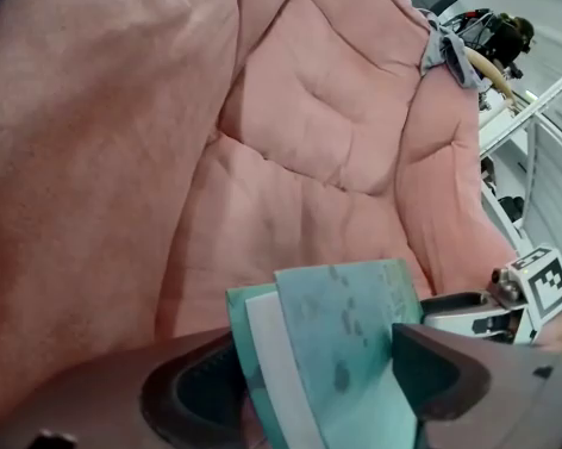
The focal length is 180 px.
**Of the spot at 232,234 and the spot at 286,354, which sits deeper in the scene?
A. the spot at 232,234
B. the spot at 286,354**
A. the spot at 232,234

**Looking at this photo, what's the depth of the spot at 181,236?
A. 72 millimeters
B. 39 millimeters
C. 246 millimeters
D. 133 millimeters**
D. 133 millimeters

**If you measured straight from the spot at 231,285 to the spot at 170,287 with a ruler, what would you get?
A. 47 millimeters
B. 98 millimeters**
A. 47 millimeters

